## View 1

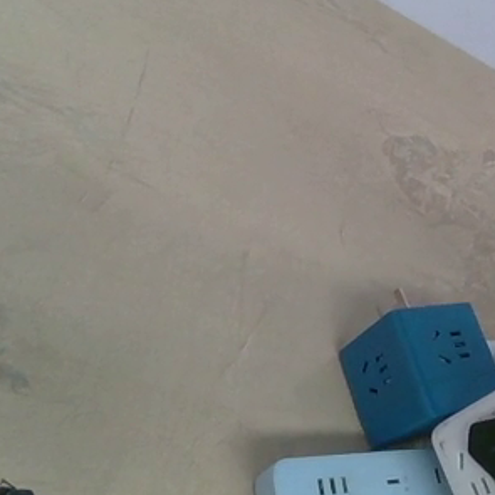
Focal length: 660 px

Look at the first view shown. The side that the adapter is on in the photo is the right.
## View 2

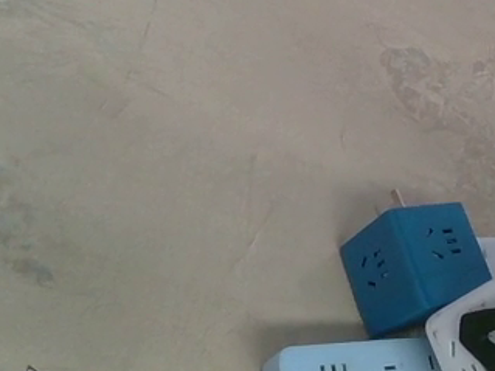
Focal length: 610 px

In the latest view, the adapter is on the right.
